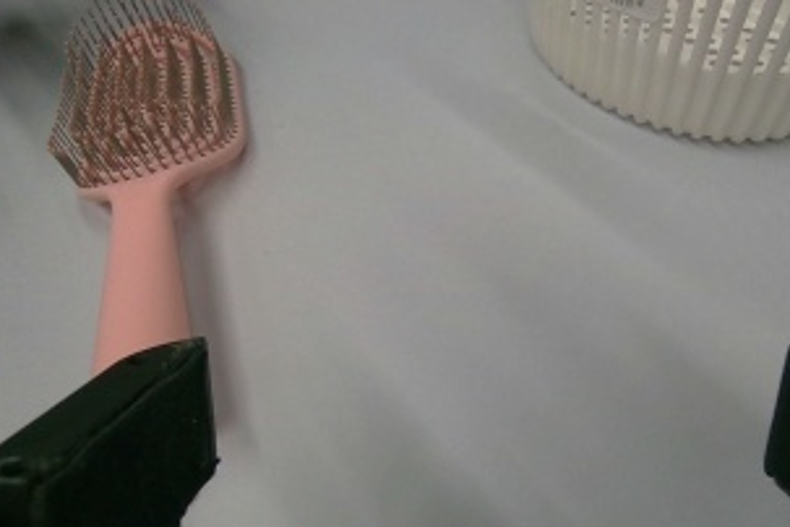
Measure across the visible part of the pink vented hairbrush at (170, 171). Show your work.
Actual size ≈ 5.8 cm
Endpoints: (80, 189), (233, 159)
Size in the image = √((233 − 80)² + (189 − 159)²) = 156 px
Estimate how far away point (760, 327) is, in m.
0.168
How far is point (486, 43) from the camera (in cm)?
26.7
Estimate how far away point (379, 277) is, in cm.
19.5
